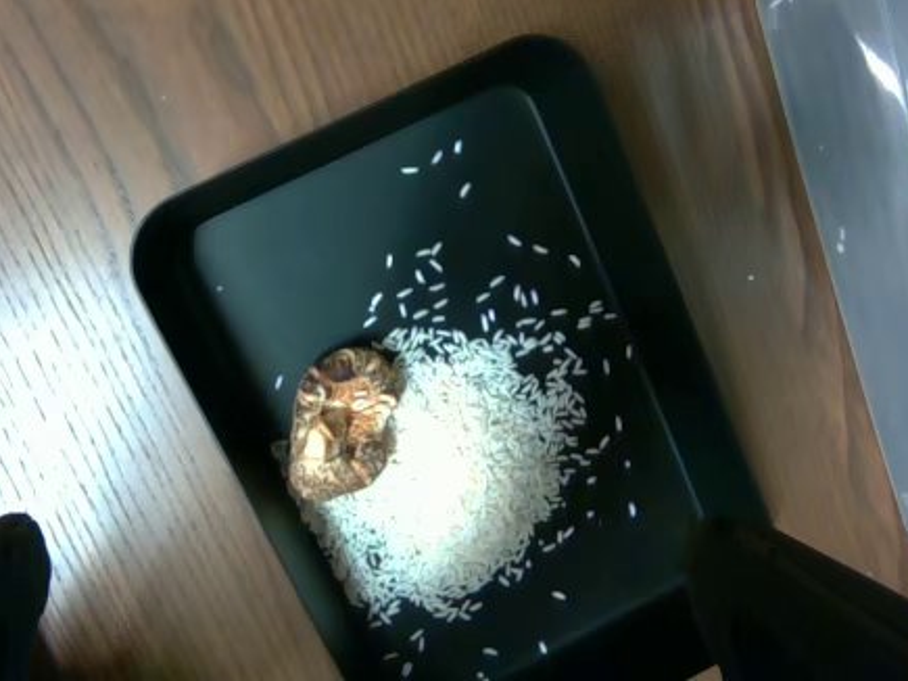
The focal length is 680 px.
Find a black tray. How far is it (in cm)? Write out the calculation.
Position in the image: (259, 255)
Opposite edges: (256, 515), (687, 317)
Size in the image = sqrt((687 - 256)^2 + (515 - 317)^2) = 474 px
True size ≈ 19.5 cm
Depth = focal length * true size / size in the image = 680 * 19.5 / 474 = 28.0 cm
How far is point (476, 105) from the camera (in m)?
0.287
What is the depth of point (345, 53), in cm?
28.2
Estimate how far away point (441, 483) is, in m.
0.303
